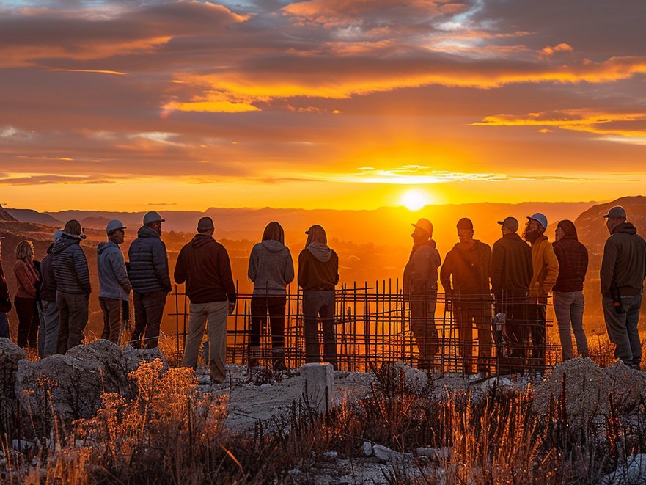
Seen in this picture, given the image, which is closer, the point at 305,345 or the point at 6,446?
the point at 6,446

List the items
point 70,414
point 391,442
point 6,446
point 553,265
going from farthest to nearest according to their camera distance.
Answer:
point 553,265, point 70,414, point 391,442, point 6,446

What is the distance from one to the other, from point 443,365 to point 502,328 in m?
0.90

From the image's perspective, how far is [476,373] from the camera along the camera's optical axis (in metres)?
10.8

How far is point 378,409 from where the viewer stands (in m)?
6.94

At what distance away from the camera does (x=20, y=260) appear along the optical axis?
11.0m

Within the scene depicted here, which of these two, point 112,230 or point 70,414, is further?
point 112,230

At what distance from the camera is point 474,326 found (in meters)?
11.0

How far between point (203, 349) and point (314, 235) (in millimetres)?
2440

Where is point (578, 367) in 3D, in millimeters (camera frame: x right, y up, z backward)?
(2455, -1211, -7877)

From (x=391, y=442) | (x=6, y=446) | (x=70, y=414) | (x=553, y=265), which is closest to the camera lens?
(x=6, y=446)

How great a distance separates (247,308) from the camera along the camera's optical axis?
486 inches

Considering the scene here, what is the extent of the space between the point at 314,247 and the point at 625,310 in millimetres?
4096

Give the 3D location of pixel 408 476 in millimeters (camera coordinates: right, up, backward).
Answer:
(511, -1396, -4792)

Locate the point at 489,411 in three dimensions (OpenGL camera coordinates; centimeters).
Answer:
(134, -137, -656)

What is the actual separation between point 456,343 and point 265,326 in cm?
258

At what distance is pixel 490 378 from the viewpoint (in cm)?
982

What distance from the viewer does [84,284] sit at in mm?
10776

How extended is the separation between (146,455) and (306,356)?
6.45 meters

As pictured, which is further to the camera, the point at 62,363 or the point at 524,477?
the point at 62,363

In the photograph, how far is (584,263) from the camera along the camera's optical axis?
1084 cm

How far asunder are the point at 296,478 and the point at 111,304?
6.59 m

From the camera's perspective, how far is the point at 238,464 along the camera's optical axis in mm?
4138
